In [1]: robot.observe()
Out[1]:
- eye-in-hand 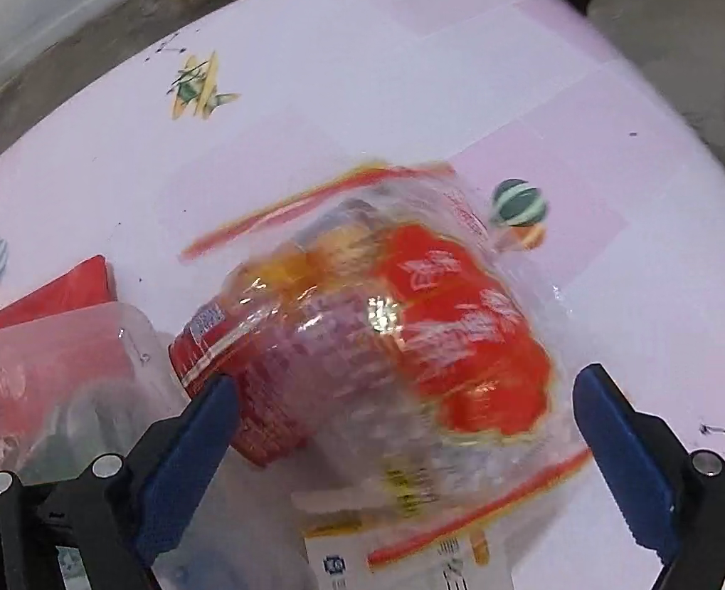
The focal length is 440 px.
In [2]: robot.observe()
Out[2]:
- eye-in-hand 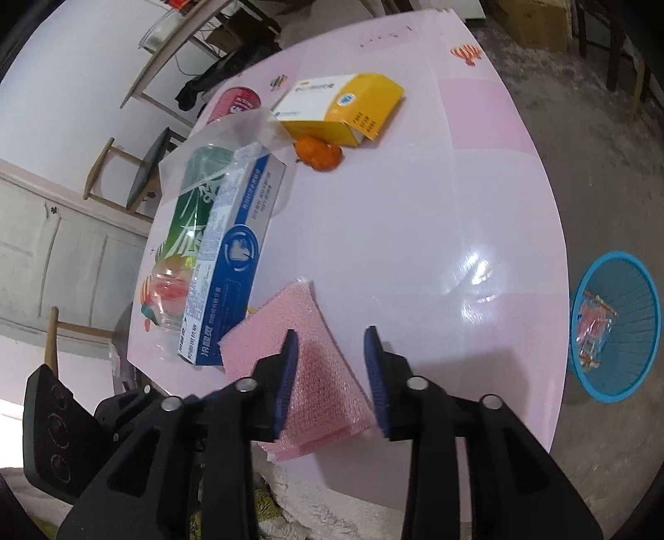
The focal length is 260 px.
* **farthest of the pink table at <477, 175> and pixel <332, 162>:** Pixel <332, 162>.
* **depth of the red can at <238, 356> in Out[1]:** 13 cm.
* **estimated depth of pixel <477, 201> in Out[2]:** 14 cm.
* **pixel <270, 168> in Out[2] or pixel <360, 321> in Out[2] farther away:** Pixel <270, 168> in Out[2].
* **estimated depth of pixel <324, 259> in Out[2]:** 19 cm.
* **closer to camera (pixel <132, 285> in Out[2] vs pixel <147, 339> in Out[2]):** Pixel <147, 339> in Out[2].
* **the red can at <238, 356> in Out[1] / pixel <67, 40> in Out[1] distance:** 175 cm.
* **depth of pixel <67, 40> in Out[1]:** 115 cm.
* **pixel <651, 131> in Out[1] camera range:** 24 cm.
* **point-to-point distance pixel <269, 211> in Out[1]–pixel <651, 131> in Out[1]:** 26 cm.
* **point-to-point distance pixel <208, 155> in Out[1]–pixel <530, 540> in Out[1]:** 27 cm.
